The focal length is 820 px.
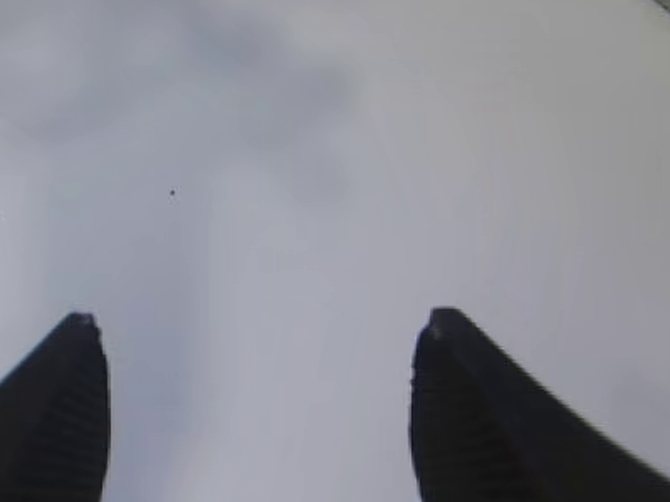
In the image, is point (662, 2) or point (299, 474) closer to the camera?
point (299, 474)

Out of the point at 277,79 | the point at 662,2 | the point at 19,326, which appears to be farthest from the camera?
the point at 662,2

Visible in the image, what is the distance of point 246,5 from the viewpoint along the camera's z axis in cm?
41.1

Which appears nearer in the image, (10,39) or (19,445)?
(19,445)

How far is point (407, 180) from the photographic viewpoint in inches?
16.51

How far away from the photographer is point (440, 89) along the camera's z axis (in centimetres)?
42.8

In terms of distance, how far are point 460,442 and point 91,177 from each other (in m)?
0.32

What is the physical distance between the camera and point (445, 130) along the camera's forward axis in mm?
427

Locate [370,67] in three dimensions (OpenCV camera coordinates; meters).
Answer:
(0.019, -0.095, 0.421)

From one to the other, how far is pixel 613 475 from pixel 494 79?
0.38 meters

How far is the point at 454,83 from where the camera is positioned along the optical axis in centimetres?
43.0

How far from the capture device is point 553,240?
0.43 metres

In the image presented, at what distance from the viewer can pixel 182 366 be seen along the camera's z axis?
387mm

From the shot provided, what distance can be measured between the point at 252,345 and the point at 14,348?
0.11m

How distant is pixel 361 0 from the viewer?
0.42m

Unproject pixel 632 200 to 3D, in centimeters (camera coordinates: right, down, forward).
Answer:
(15.4, -2.7, 44.5)

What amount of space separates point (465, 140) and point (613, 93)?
88mm

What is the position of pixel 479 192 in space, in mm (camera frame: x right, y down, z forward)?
(73, -30, 427)

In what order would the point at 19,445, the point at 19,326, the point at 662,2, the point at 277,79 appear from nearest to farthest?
the point at 19,445
the point at 19,326
the point at 277,79
the point at 662,2

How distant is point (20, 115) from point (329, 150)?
0.15m

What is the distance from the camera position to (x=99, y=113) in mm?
389

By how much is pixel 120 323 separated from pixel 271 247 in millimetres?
80

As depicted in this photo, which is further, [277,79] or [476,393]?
[277,79]
